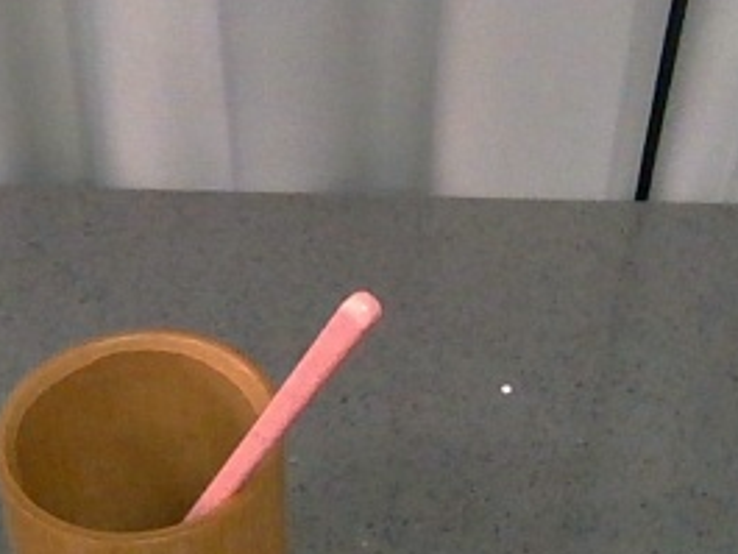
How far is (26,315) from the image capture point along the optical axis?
1.813ft

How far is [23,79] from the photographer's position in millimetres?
633

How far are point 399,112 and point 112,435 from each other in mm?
346

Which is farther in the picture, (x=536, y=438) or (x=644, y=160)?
(x=644, y=160)

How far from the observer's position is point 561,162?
0.656 m

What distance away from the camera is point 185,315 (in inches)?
22.05

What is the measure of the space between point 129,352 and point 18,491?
63 mm

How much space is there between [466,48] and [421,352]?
17.5 centimetres

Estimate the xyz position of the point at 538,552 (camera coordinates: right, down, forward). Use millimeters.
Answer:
(65, 106, 455)

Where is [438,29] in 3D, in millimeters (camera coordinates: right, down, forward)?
(38, -137, 606)

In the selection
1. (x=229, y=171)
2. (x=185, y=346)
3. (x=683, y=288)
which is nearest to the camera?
(x=185, y=346)

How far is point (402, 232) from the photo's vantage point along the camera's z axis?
0.630m

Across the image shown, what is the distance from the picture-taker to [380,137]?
0.663 m

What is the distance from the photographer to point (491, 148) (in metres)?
0.651

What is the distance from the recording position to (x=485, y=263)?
2.005 ft

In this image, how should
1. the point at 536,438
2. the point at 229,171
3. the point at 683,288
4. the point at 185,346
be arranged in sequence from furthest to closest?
the point at 229,171 > the point at 683,288 > the point at 536,438 > the point at 185,346

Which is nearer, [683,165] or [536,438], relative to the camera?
[536,438]

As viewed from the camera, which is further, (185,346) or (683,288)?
(683,288)

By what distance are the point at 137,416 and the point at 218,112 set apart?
300mm

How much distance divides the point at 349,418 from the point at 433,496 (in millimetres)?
55

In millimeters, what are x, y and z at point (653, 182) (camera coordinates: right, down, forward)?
(170, -59, 686)

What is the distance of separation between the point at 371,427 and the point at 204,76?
0.735ft

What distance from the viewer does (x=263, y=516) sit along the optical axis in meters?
0.302
